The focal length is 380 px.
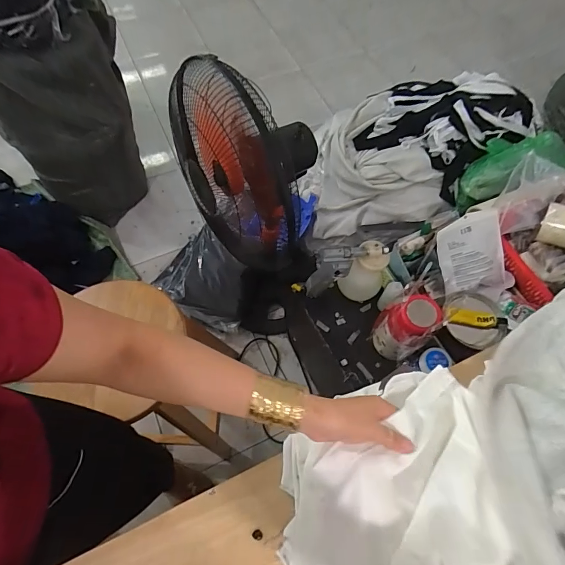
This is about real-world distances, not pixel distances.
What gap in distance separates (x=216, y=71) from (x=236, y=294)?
2.729ft

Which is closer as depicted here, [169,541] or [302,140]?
[169,541]

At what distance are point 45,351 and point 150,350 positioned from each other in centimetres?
11.6

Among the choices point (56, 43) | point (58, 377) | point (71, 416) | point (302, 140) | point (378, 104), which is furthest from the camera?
point (378, 104)

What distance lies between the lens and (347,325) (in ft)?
3.120

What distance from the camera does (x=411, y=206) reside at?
125.8cm

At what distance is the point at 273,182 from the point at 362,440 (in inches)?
22.66

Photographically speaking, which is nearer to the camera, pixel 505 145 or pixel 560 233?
pixel 560 233

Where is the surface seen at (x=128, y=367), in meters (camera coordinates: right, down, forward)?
(-0.146, 0.080, 0.363)

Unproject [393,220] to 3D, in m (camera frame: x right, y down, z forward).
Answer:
(0.379, -0.214, 1.299)

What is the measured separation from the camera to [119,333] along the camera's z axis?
13.87 inches

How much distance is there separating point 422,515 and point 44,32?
53.37 inches

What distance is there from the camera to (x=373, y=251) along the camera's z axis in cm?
82.1

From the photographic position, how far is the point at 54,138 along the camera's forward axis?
1.136 m

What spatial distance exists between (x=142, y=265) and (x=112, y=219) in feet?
0.717

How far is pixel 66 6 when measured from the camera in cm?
110.9

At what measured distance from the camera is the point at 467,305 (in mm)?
859

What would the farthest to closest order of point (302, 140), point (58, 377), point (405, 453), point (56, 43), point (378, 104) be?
point (378, 104) → point (56, 43) → point (302, 140) → point (405, 453) → point (58, 377)

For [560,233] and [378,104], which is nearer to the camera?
[560,233]

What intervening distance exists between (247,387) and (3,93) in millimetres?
1146

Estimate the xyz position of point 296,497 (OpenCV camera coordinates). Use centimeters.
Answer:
(1.7, 27.0, 47.9)

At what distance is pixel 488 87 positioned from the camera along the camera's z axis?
1216 millimetres

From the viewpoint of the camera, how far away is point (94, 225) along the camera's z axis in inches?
60.33
